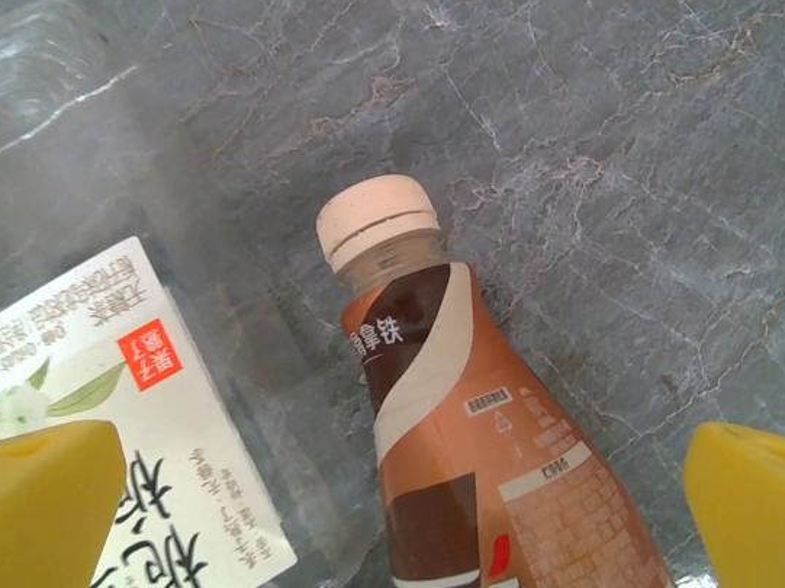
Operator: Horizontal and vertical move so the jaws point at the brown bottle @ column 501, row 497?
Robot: Right by 1.9 centimeters, down by 2.4 centimeters.
